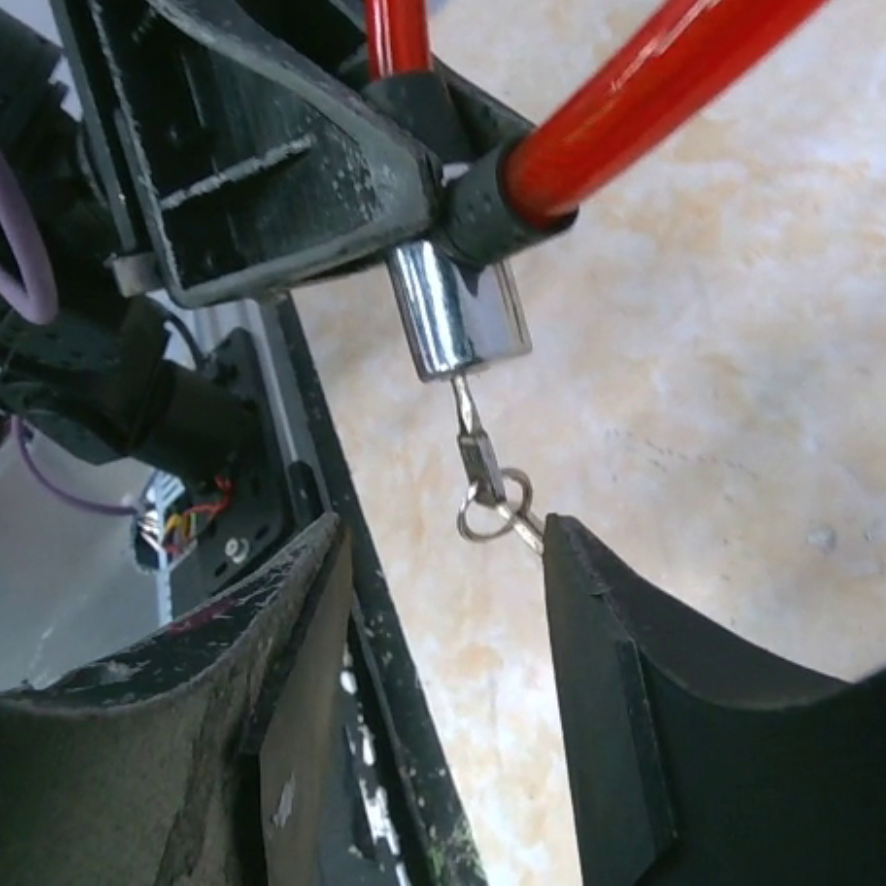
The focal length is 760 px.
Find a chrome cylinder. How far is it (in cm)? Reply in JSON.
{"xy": [459, 311], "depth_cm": 14.9}
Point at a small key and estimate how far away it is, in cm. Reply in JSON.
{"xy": [482, 463], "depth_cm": 15.4}
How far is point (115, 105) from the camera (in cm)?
18.2
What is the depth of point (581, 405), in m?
0.333
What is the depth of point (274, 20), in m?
0.194
